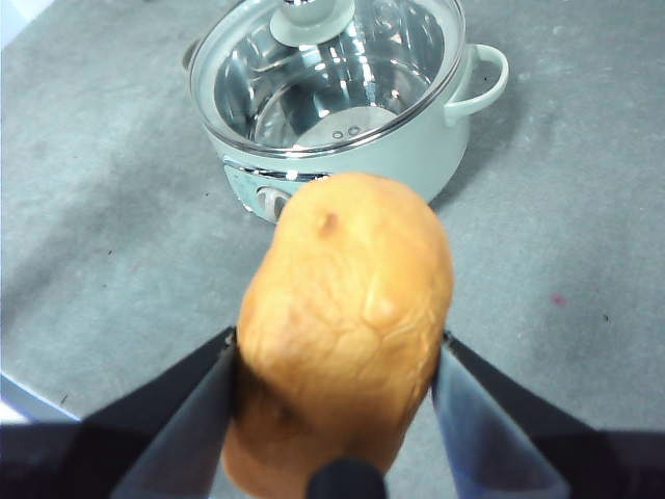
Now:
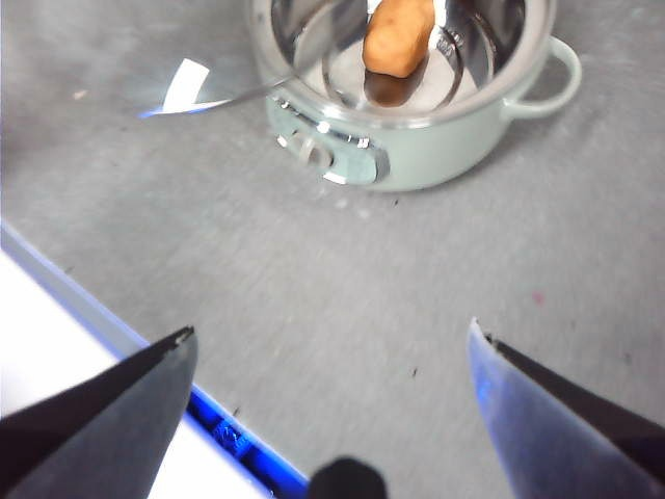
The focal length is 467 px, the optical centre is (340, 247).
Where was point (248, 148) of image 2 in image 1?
[228, 236]
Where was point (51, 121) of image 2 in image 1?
[42, 263]
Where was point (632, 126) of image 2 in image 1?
[591, 117]
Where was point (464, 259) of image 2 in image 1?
[466, 280]
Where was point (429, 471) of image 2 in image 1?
out of view
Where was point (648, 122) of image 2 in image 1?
[605, 109]
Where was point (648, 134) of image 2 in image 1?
[610, 119]
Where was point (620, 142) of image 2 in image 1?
[585, 134]
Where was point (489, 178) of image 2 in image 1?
[467, 199]
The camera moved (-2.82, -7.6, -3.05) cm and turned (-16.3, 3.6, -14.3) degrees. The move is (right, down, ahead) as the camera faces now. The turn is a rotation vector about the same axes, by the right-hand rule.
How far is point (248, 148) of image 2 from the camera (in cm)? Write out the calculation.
Same point in image 1: (228, 236)
Lens distortion: small
Corrected for the turn = (228, 236) rotated by (16.3, -3.6, 14.3) degrees = (213, 64)
Parallax in y = 64 - 148 = -84 px
Pixels from centre = 64 - 247 = -183 px
Depth = (focal length × move down - pixels from centre × move ahead) / parallax = (467 × (-7.6) - (-183) × (-3.05)) / (-84) = (-3549.2 - 558.15) / (-84) = -4107.35 / (-84) = 48.9 cm
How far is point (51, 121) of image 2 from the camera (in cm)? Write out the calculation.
Same point in image 1: (42, 263)
Lens distortion: small
Corrected for the turn = (42, 263) rotated by (16.3, -3.6, 14.3) degrees = (4, 39)
Parallax in y = 39 - 121 = -82 px
Pixels from centre = 39 - 247 = -208 px
Depth = (focal length × move down - pixels from centre × move ahead) / parallax = (467 × (-7.6) - (-208) × (-3.05)) / (-82) = (-3549.2 - 634.4) / (-82) = -4183.6 / (-82) = 51.0 cm
